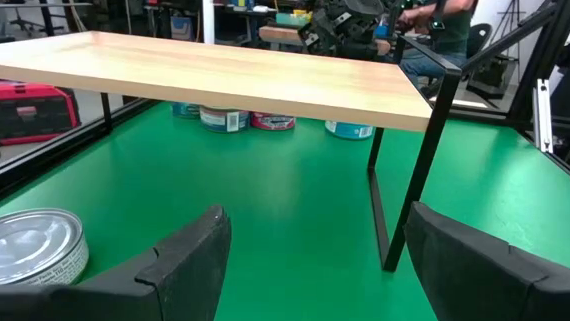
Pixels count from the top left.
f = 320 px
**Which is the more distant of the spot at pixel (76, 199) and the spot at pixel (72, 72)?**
spot at pixel (76, 199)

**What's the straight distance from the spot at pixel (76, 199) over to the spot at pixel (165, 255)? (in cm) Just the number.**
42.9

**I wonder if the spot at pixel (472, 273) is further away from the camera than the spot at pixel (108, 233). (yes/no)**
no

